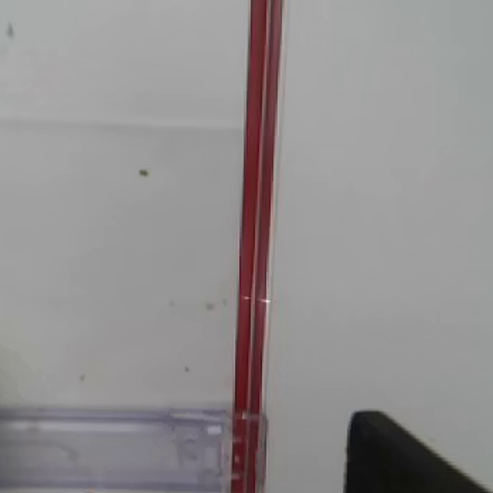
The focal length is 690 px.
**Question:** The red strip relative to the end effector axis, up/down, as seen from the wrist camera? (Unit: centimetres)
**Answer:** 7.1 centimeters up.

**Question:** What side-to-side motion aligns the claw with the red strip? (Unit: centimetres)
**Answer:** 3.8 centimeters to the right.

